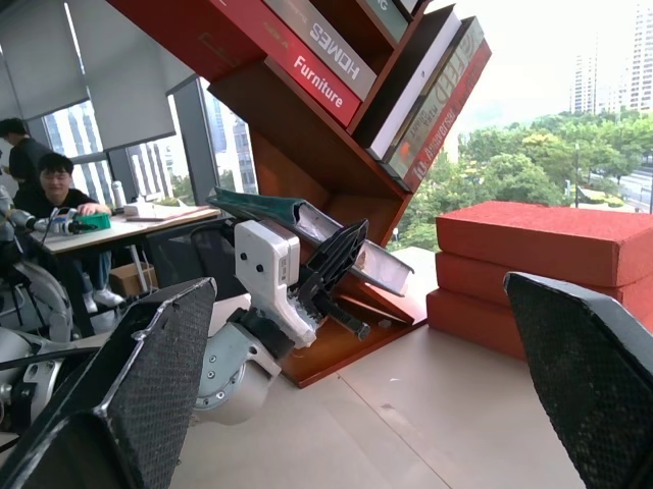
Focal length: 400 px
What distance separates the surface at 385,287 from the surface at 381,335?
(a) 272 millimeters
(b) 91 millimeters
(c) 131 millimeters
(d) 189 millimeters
c
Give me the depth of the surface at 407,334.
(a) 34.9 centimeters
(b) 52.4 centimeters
b
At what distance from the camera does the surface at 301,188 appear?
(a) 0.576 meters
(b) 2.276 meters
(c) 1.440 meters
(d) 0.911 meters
a
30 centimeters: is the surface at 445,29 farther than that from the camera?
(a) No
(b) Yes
b
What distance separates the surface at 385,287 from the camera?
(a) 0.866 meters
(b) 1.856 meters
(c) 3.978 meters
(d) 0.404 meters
d
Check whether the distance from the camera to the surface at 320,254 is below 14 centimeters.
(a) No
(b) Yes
a
